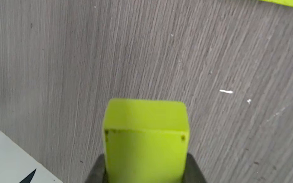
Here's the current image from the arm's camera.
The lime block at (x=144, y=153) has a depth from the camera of 80 millimeters.
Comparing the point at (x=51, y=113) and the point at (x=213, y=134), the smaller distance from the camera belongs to the point at (x=213, y=134).
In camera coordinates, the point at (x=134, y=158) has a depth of 81 millimeters.
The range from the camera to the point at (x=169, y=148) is 79 millimeters.
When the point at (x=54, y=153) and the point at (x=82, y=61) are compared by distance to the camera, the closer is the point at (x=82, y=61).
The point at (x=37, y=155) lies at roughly 376 millimeters from the camera.
